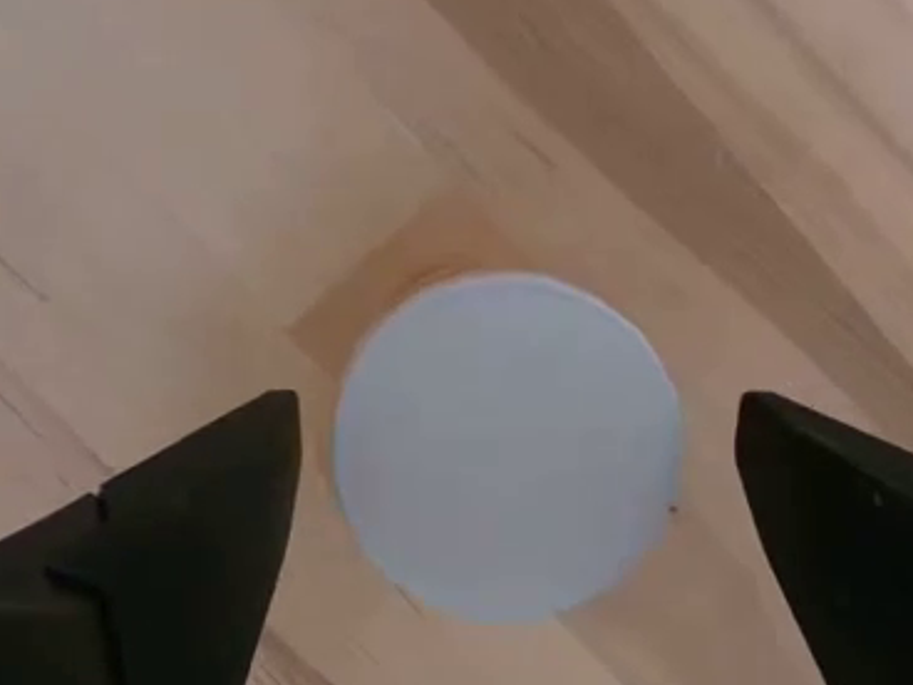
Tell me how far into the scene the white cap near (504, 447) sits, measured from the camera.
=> approx. 3.9 inches
